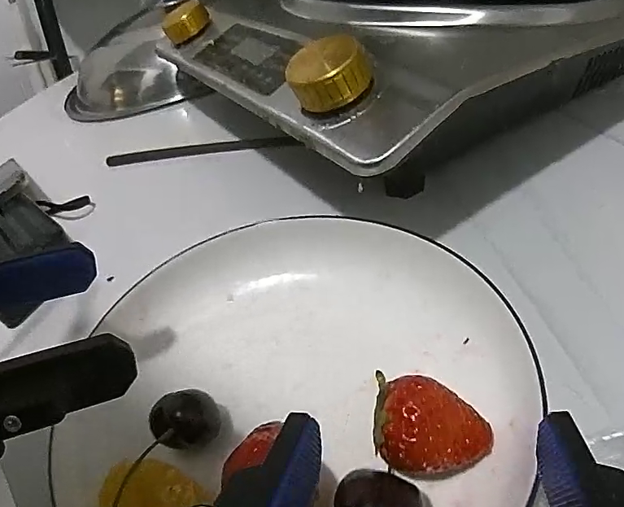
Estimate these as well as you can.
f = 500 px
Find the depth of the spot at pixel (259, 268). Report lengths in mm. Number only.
235
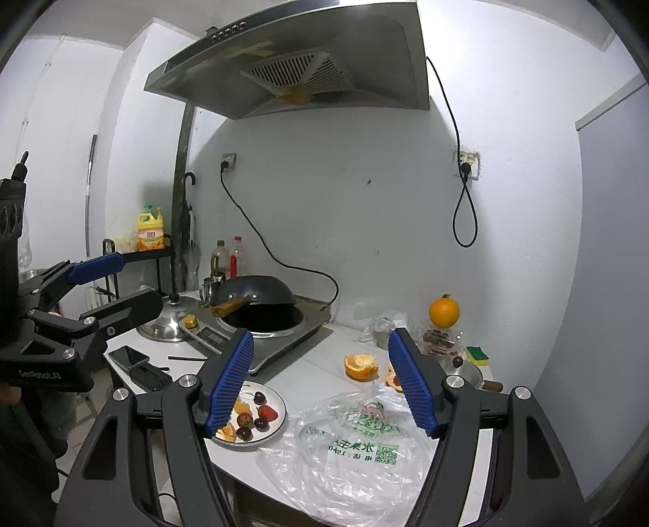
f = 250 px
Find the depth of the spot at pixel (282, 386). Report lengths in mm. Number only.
553
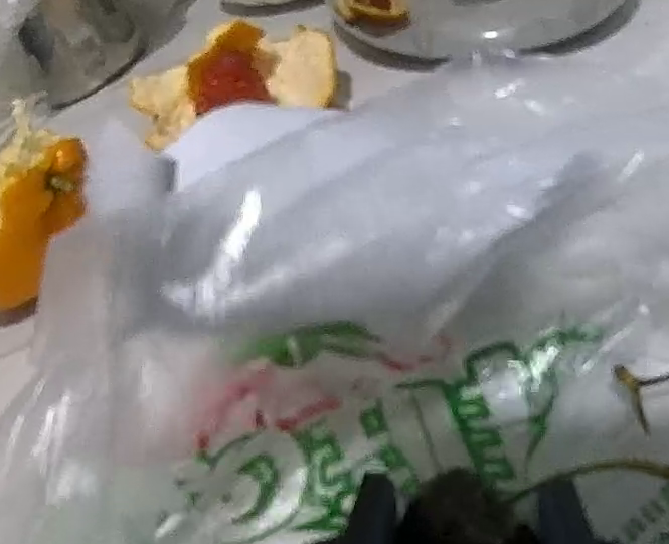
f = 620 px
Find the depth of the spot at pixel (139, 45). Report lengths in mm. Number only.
413
